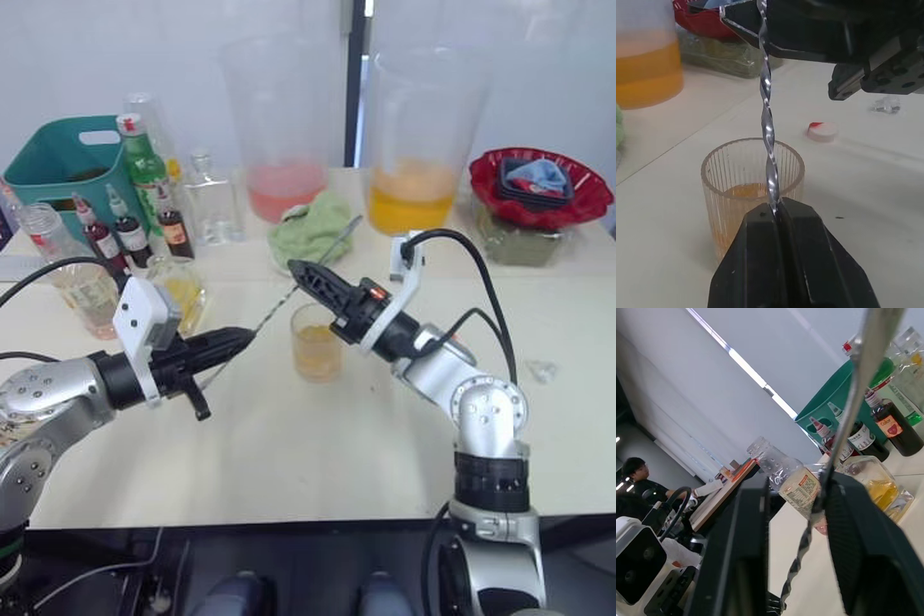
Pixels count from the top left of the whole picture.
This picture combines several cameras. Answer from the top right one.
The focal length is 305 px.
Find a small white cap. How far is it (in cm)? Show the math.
Location: (823, 130)
Opposite edges: (806, 132), (837, 132)
Size in pixels = 837 − 806 = 31 px
Actual size ≈ 3.8 cm
Distance = focal length × actual size ÷ size in pixels = 305 × 3.8 ÷ 31 = 37.4 cm
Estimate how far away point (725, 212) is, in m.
0.19
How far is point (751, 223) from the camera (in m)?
0.07
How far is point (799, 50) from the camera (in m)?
0.15
